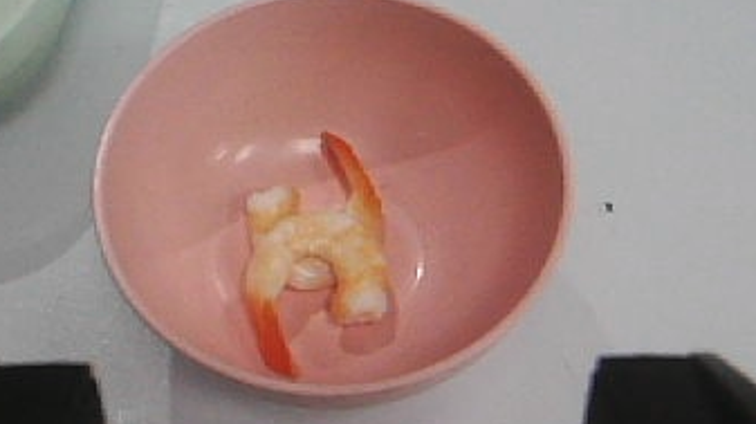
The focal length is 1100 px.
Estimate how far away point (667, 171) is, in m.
0.380
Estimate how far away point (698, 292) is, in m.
0.355
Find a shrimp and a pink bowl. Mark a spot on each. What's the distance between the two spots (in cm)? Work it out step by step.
Shrimp: pixel (306, 247), depth ~ 34.3 cm
Pink bowl: pixel (454, 133), depth ~ 35.7 cm
Difference across the image ~ 6.0 cm
Depth difference = 35.7 - 34.3 = 1.4 cm
Total distance = sqrt(difference across the image**2 + depth difference**2) = sqrt(6.0**2 + 1.4**2) = 6.2 cm
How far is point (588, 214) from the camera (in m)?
0.371
